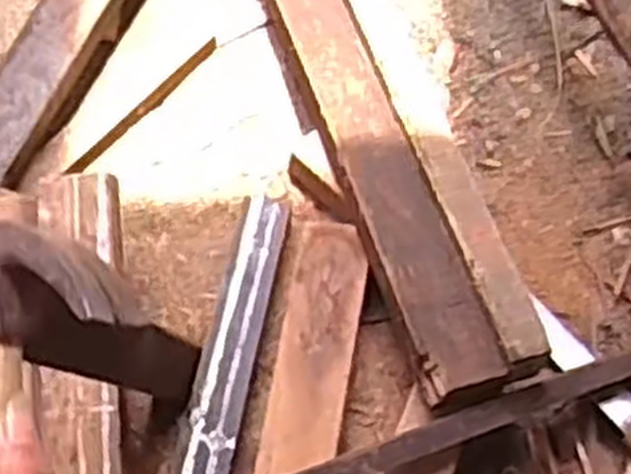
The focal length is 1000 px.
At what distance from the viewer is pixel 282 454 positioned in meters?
0.809

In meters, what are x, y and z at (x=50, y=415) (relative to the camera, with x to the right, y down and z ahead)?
(-0.210, 0.142, 0.803)

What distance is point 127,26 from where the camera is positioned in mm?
1028

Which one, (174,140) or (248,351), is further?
(174,140)

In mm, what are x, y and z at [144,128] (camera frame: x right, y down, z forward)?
(-166, -105, 980)

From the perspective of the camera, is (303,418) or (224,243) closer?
(303,418)

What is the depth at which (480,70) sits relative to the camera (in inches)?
39.51

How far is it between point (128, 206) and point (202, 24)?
21.6 cm

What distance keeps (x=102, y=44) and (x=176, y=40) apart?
7.4cm

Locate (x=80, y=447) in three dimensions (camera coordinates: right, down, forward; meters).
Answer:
(-0.186, 0.167, 0.801)

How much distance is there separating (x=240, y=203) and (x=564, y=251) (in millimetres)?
305

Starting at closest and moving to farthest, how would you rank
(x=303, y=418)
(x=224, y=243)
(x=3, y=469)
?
1. (x=3, y=469)
2. (x=303, y=418)
3. (x=224, y=243)

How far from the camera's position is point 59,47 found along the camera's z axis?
93.7cm

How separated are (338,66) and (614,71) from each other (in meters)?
0.285

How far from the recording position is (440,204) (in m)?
0.844

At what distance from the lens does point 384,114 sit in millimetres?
890

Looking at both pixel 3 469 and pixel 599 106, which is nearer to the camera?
pixel 3 469

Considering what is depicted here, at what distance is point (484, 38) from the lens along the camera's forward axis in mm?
1019

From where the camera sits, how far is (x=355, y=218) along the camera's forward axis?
859mm

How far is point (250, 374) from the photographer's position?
2.824ft

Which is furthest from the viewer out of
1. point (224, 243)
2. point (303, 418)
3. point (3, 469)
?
point (224, 243)

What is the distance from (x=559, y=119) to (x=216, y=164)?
0.337 metres

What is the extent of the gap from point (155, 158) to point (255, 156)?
0.096 metres
